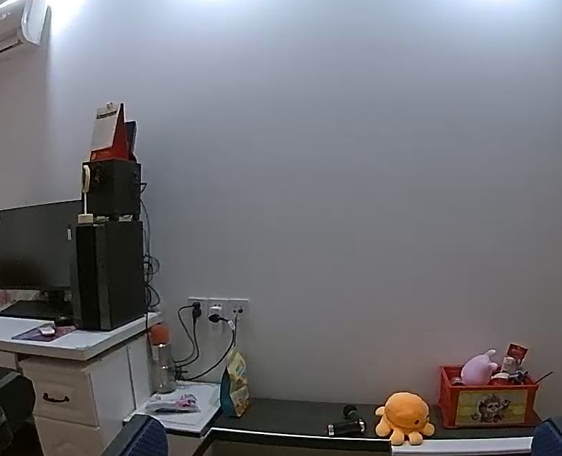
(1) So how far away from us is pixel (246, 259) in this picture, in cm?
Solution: approximately 163.2cm
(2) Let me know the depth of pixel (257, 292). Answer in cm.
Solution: approximately 162.3cm
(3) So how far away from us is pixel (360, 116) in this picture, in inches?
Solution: approximately 61.3in
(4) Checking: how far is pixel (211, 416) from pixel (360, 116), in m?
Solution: approximately 1.183m
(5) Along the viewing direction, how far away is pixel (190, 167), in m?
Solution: approximately 1.683m
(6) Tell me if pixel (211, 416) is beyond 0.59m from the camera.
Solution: yes
